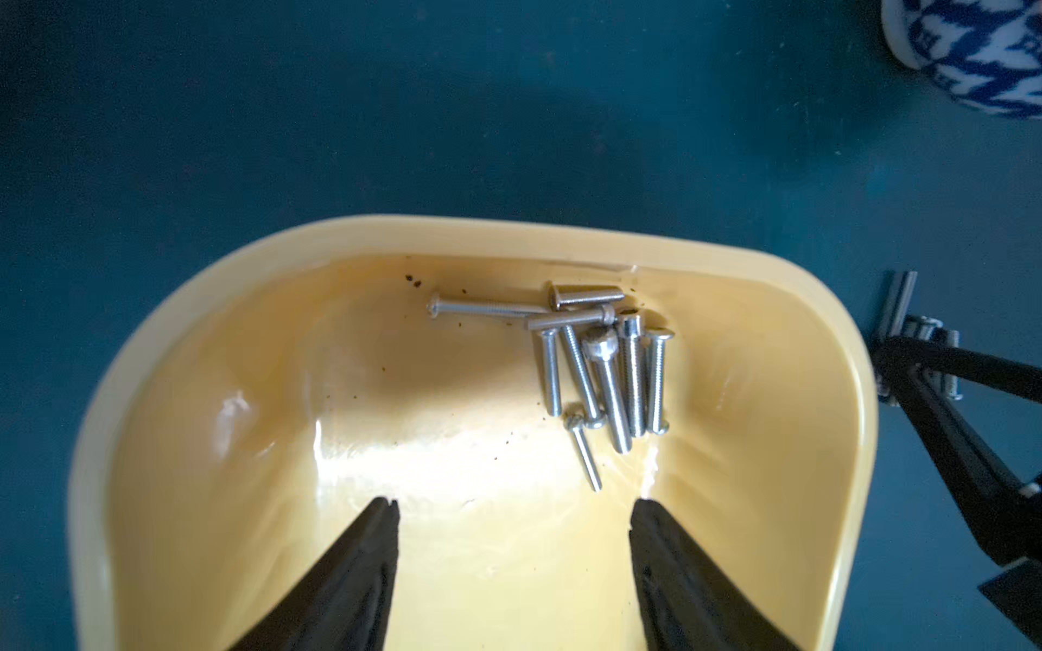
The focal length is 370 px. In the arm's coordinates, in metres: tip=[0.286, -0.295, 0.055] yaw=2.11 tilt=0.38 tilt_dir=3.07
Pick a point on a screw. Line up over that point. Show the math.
Screw: at (656, 335)
Going straight down, the gripper lands at: (491, 442)
Error right in the image: about 0.061 m
Error up in the image: about 0.037 m
Image right, in the arm's axes = (cos(yaw), sin(yaw)) = (cos(2.11), sin(2.11)) = (-0.513, 0.858)
Image up, in the arm's axes = (-sin(yaw), cos(yaw)) = (-0.858, -0.513)
Move = error right * image right + error up * image up = 0.061 * (-0.513, 0.858) + 0.037 * (-0.858, -0.513) = (-0.063, 0.033) m
Goal = tip + move = (0.286, -0.295) + (-0.063, 0.033) = (0.223, -0.262) m
Length of the move = sqrt((-0.063)^2 + 0.033^2) = 0.071 m
Lined up before moving (within 0.02 m)? 0.071 >= 0.02, so no
